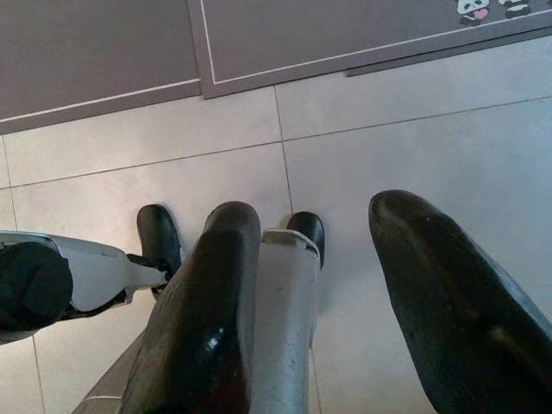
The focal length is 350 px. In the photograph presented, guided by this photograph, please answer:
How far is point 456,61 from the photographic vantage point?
0.584 m

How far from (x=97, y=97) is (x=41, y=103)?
12.8 centimetres

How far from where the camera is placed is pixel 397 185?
2.011 ft

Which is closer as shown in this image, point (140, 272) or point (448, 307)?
point (448, 307)

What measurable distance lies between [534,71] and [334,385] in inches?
24.65

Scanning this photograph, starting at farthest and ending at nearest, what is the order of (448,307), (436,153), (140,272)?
(436,153), (140,272), (448,307)

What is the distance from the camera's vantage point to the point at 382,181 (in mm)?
615

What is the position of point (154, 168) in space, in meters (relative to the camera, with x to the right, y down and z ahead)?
(-0.237, -0.064, 0.671)

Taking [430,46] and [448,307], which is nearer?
[448,307]

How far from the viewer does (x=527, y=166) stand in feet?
1.877

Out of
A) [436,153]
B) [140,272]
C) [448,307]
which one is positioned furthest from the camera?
[436,153]

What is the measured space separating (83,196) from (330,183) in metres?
0.490

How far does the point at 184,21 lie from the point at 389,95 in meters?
0.399

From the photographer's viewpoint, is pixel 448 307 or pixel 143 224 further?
pixel 143 224

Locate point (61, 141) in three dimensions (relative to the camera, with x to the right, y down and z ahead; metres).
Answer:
(-0.437, -0.121, 0.700)

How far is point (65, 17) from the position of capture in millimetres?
688

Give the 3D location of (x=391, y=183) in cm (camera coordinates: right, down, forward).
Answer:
(19.9, -3.2, 61.4)

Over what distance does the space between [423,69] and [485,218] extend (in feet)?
0.901

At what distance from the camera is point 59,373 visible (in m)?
0.695

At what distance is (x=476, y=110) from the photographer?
585mm

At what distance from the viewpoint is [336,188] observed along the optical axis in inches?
24.69

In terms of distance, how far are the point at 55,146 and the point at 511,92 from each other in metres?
0.848

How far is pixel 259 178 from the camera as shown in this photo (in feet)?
2.115
